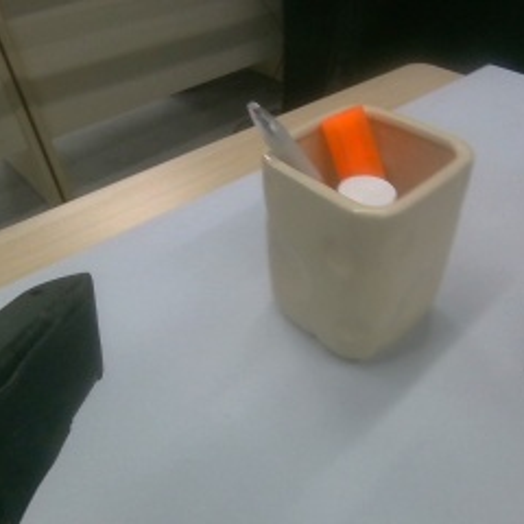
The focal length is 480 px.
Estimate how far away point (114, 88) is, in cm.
143.8
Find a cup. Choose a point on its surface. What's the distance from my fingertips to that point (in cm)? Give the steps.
Where the fingertips would meet: at (307, 293), depth ≈ 11.4 cm
Cup: at (356, 256), depth ≈ 20.5 cm
Ahead = object depth − fingertip depth = 20.5 − 11.4 = 9.1 cm
Right of the fingertips ≈ 2.9 cm
Down from the fingertips ≈ -1.0 cm
Straight-line distance = √(ahead² + right² + down²) = √(9.1² + 2.9² + (-1.0)²) = 9.6 cm
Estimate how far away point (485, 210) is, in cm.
35.8
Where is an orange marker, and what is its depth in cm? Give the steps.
Position in the image: (363, 184)
Opposite edges: (336, 168), (377, 153)
Size in the image = √((377 − 336)² + (168 − 153)²) = 44 px
Real size ≈ 2.3 cm
Distance = focal length × real size / size in the image = 480 × 2.3 / 44 = 25.1 cm
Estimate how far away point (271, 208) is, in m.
0.24
